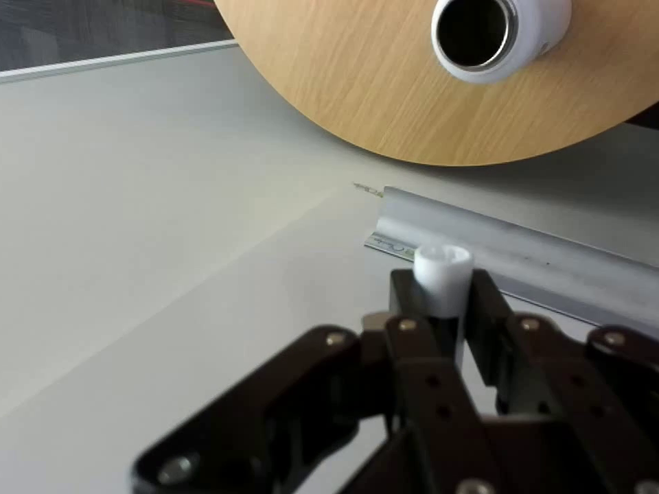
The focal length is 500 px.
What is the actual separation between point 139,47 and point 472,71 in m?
1.901

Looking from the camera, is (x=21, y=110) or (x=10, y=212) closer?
(x=10, y=212)

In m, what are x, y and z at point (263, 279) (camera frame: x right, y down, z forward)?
(-0.056, 0.028, 0.435)

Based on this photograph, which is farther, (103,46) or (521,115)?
(103,46)

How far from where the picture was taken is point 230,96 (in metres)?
0.970

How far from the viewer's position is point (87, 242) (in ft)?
1.617

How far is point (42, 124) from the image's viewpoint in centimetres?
75.4

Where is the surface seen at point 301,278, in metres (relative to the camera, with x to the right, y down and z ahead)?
(-0.024, 0.027, 0.443)

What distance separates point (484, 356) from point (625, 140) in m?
1.052

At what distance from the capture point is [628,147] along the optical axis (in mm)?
956

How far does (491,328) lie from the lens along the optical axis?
0.136m

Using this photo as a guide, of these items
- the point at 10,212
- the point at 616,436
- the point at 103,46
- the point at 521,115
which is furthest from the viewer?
the point at 103,46

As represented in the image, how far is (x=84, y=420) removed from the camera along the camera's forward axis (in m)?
0.299

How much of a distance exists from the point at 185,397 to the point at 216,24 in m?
1.735

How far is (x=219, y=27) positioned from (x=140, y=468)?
191.6cm

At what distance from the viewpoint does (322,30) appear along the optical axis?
2.271 feet

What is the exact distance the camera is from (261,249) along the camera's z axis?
0.478m

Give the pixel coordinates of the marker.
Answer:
(443,274)
